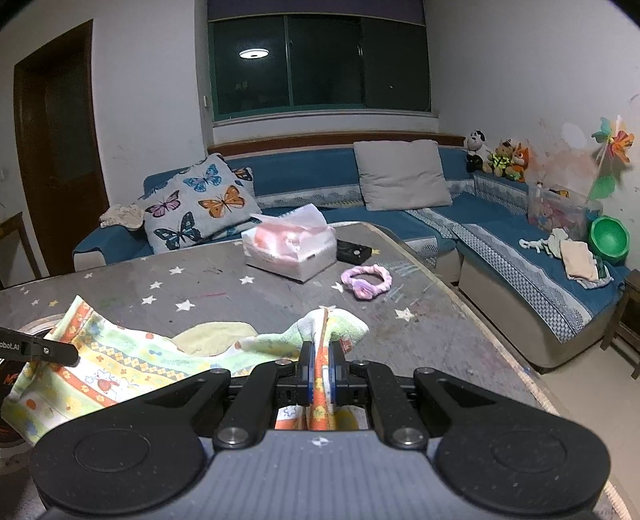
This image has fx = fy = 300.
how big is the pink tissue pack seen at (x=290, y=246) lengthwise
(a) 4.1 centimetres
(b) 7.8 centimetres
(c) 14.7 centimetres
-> (c)
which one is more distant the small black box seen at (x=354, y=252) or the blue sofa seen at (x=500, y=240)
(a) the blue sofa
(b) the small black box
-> (a)
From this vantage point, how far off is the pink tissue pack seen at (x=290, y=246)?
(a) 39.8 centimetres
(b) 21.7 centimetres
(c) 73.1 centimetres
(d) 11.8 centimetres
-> (a)
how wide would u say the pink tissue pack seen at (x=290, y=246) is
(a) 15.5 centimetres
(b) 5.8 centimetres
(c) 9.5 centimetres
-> (c)
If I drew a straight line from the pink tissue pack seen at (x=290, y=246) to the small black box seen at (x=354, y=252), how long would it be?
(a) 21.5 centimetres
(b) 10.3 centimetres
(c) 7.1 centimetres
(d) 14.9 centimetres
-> (b)
